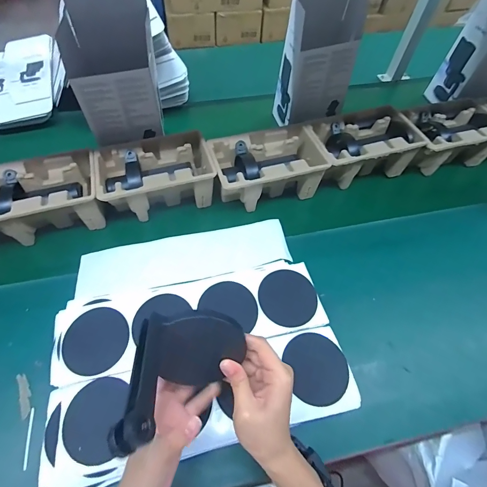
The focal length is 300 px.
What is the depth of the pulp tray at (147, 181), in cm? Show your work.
Edges: (95, 190), (215, 166)
Physical size: about 25.9 cm
Size in the image = sqrt((215 - 95)^2 + (190 - 166)^2) = 122 px
Distance = focal length * physical size / size in the image = 300 * 25.9 / 122 = 63.7 cm
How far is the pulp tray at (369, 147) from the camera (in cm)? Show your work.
Edges: (330, 162), (426, 138)
Physical size: about 22.7 cm
Size in the image = sqrt((426 - 330)^2 + (162 - 138)^2) = 99 px
Distance = focal length * physical size / size in the image = 300 * 22.7 / 99 = 68.8 cm
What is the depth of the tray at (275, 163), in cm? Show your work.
Edges: (218, 178), (327, 153)
Physical size: about 24.4 cm
Size in the image = sqrt((327 - 218)^2 + (178 - 153)^2) = 112 px
Distance = focal length * physical size / size in the image = 300 * 24.4 / 112 = 65.4 cm
